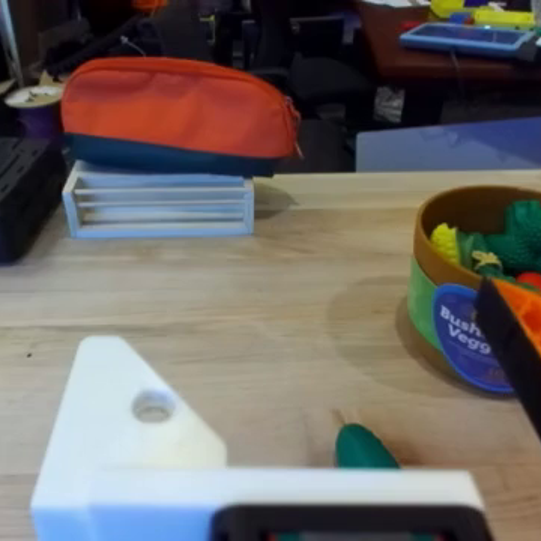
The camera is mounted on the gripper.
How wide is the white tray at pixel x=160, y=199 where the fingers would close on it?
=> 2.4 in
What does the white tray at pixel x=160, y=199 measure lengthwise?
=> 7.1 in
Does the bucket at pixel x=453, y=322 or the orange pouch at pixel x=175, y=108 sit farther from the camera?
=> the orange pouch
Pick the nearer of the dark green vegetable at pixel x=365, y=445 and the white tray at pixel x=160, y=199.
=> the dark green vegetable
